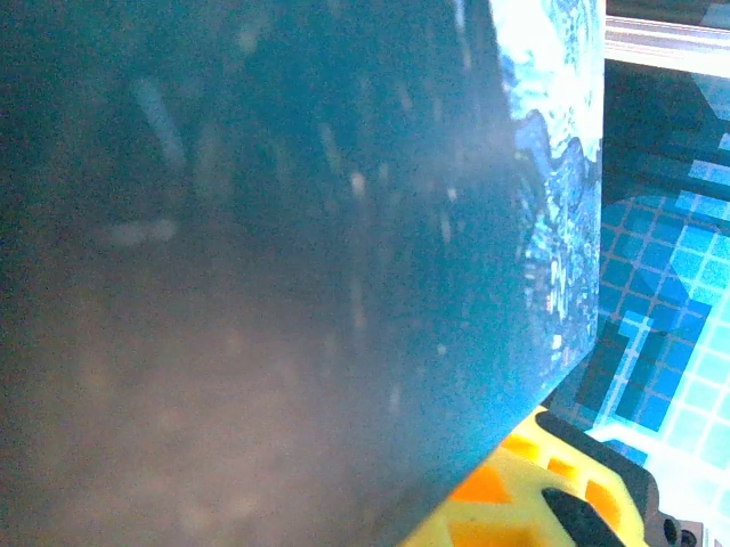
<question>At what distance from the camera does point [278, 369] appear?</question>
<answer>1.6 in</answer>
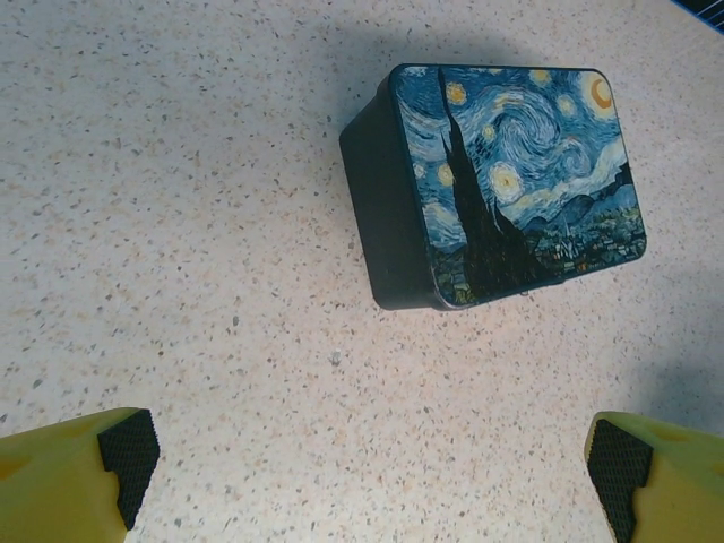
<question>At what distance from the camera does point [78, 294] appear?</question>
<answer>8.5 in</answer>
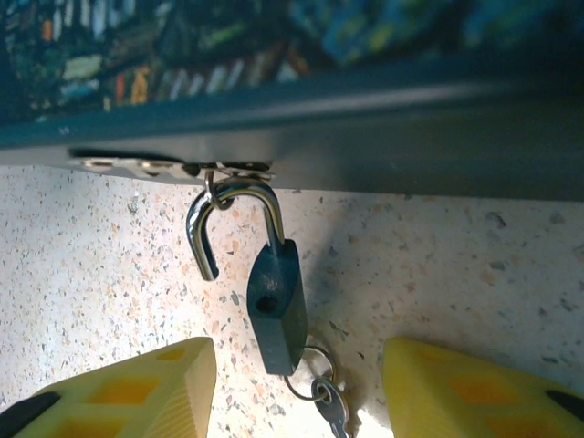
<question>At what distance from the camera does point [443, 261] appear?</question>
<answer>3.5 in</answer>
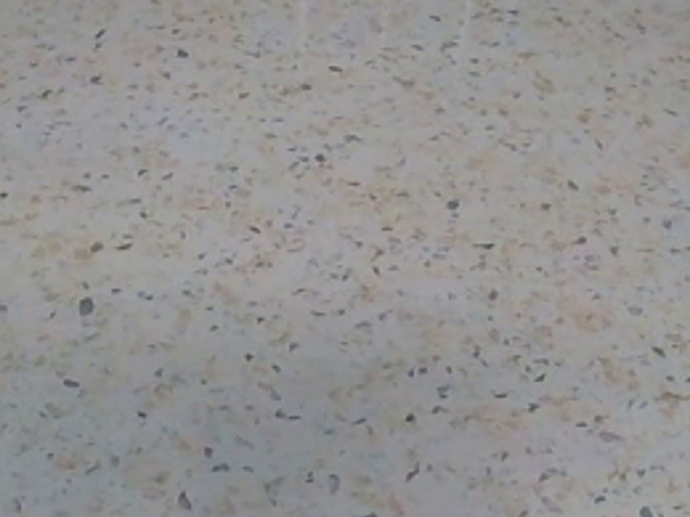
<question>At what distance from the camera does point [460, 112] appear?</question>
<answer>11.7 in</answer>
